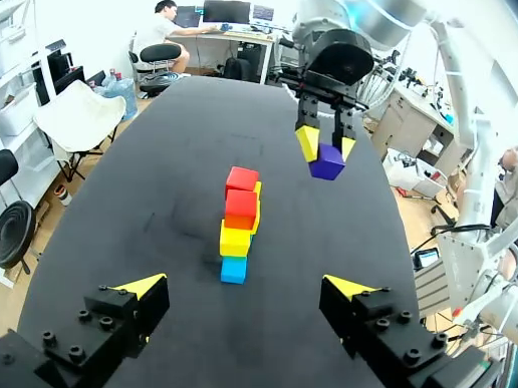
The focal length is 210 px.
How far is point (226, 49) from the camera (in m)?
2.369
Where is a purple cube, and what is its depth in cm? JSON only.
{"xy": [328, 165], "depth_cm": 22.0}
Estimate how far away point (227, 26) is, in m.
1.933
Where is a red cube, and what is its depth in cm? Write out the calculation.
Position in the image: (241, 202)
Endpoints: (238, 228), (242, 191)
Span in the image = √((242 − 238)² + (228 − 191)²) = 37 px
True span ≈ 3.8 cm
Depth = focal length × true span ÷ span in the image = 210 × 3.8 ÷ 37 = 21.6 cm
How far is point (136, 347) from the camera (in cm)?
6.1
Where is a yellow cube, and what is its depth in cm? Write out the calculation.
Position in the image: (235, 241)
Endpoints: (220, 237), (250, 241)
Span in the image = √((250 − 220)² + (241 − 237)²) = 30 px
True span ≈ 3.1 cm
Depth = focal length × true span ÷ span in the image = 210 × 3.1 ÷ 30 = 21.7 cm
